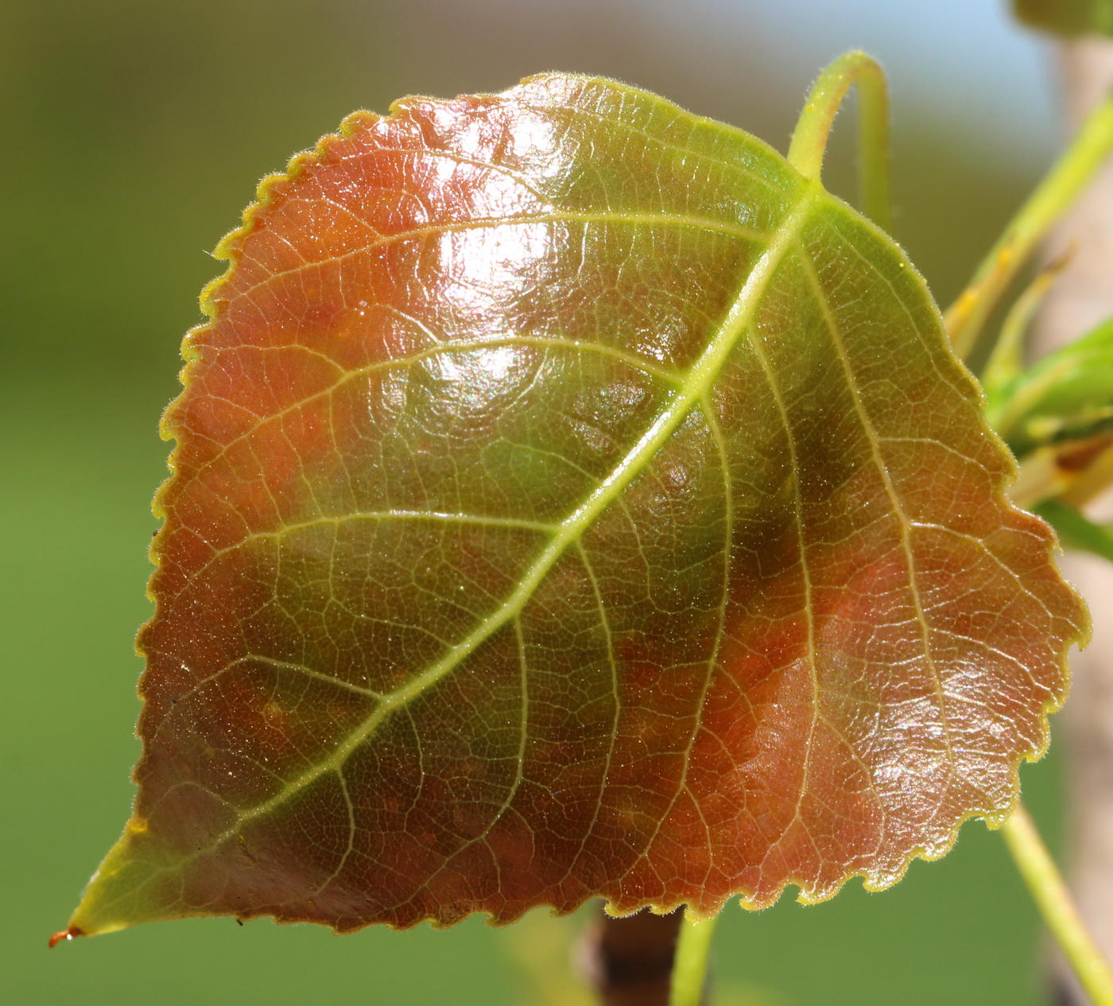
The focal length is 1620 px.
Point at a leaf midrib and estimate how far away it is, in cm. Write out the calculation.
Location: (565, 529)
Opposite edges: (142, 885), (816, 189)
Apparent span = sqrt((816 - 142)**2 + (885 - 189)**2) = 969 px
True span ~ 4.0 cm
Distance = focal length * true span / apparent span = 1620 * 4.0 / 969 = 6.7 cm
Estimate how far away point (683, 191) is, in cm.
6.8
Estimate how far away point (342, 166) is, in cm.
6.7
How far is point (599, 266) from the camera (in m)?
0.067
